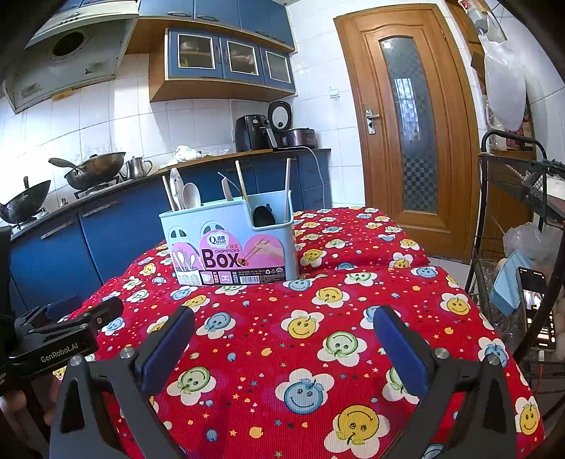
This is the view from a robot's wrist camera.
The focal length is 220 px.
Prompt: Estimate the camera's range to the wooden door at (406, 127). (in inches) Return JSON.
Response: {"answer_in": 43.3}

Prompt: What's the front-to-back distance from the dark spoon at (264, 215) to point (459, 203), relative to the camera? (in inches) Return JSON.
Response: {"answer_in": 29.5}

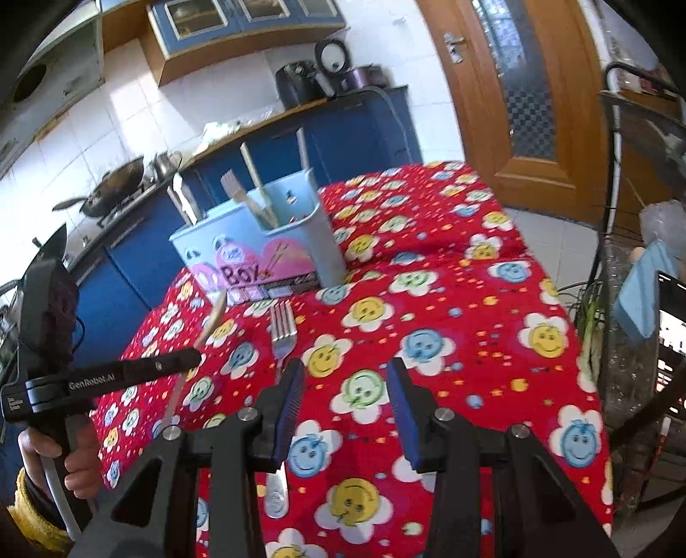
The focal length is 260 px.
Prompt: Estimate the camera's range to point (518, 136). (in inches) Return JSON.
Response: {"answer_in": 36.4}

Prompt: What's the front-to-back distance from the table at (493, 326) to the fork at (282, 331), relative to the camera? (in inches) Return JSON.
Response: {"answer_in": 2.6}

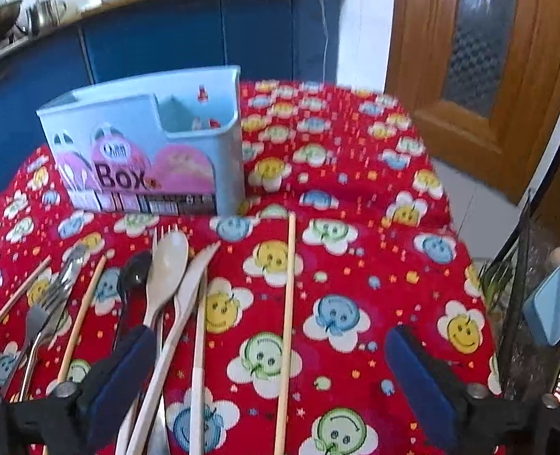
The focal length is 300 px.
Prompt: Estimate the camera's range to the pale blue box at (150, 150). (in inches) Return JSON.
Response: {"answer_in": 8.2}

